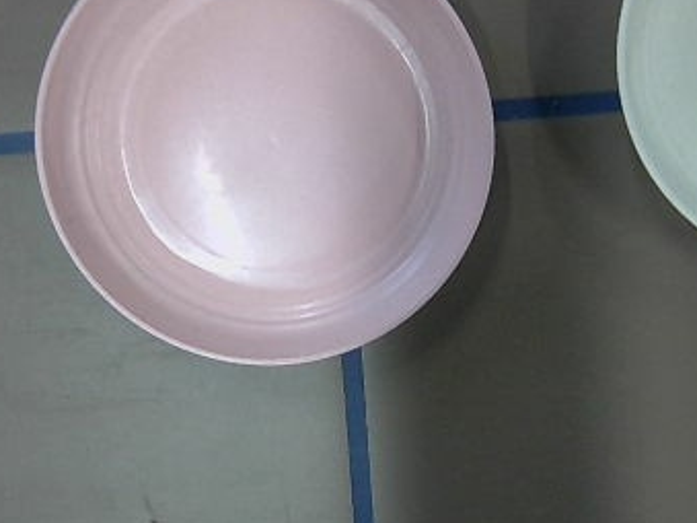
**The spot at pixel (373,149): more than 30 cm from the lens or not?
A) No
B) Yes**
B

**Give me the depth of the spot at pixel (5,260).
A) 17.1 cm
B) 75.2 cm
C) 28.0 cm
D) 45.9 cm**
D

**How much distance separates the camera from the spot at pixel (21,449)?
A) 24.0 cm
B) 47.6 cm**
B

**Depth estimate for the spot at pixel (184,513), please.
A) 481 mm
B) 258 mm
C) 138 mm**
A

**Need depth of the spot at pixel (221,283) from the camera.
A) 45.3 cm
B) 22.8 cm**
A

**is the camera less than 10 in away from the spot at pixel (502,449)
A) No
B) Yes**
A

